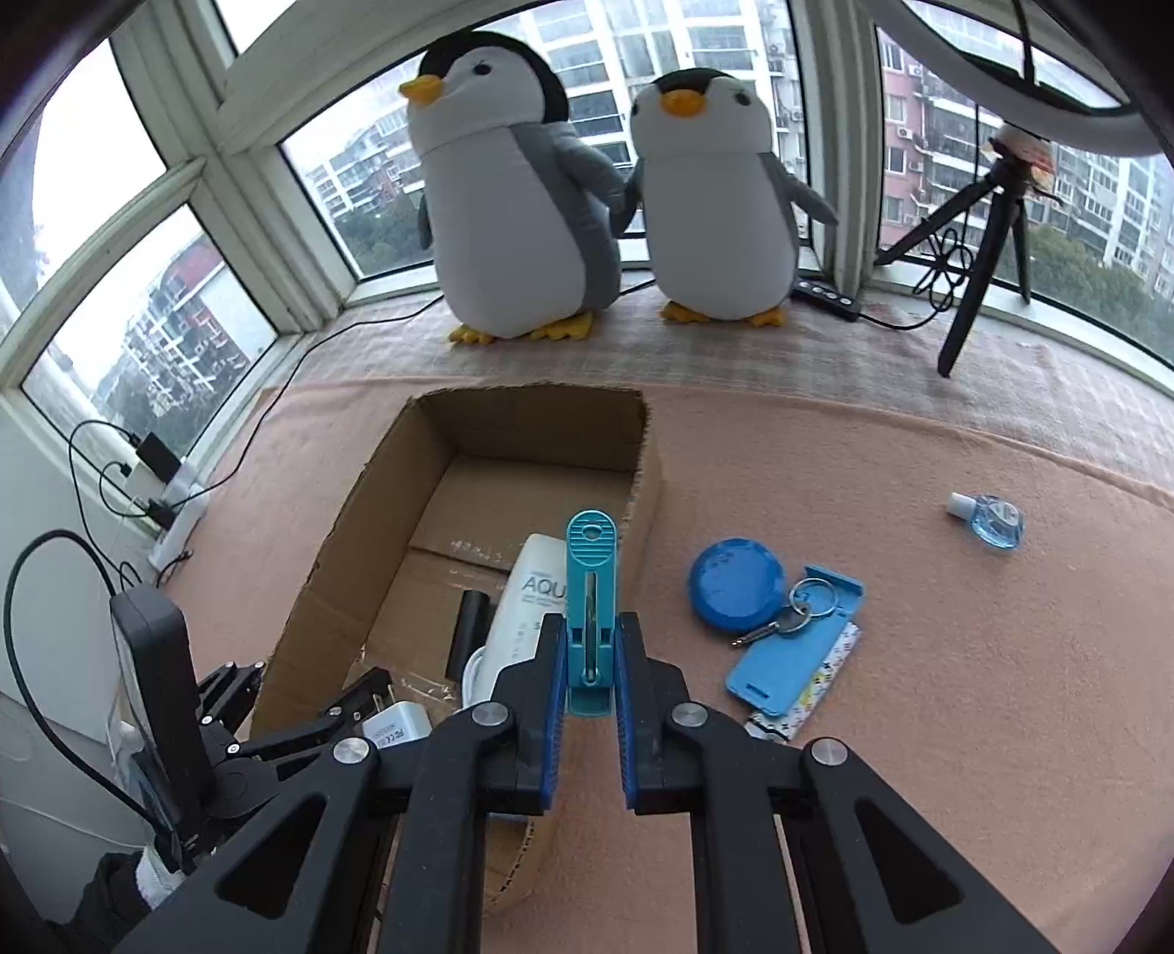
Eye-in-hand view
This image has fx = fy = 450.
Measured from the camera, the counter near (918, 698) is 0.169 m away.
The true width of the teal clip is 0.013 m.
Going straight from the counter to the cardboard box near (331, 573) covers 0.332 m.
The distance between the lens and the cardboard box is 0.238 m.
